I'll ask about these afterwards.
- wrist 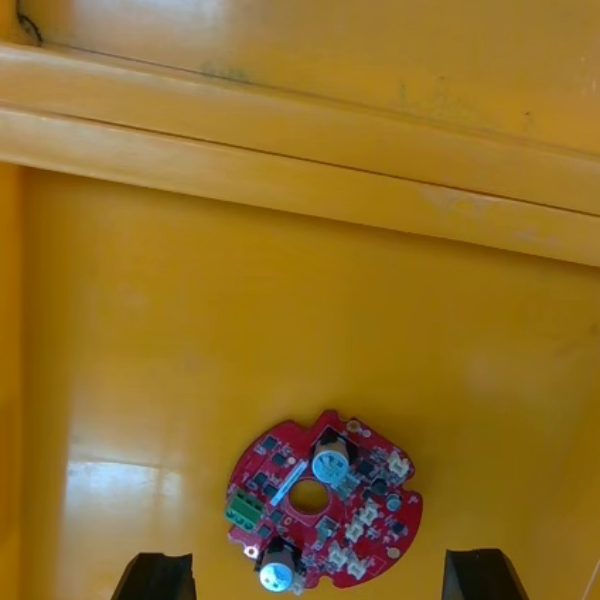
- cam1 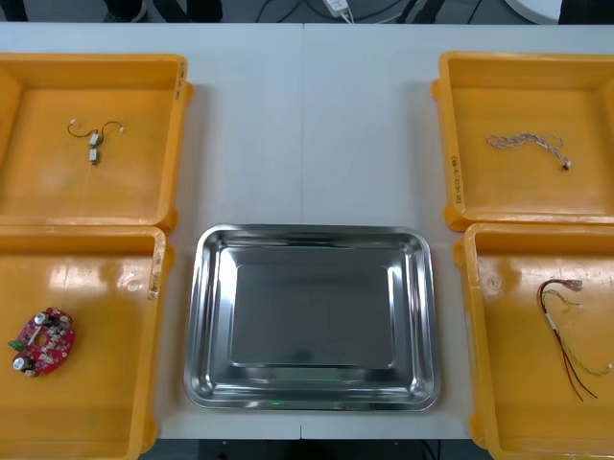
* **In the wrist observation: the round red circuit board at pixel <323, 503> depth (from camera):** 26.6 centimeters
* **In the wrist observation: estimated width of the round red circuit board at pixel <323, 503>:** 9.1 centimeters
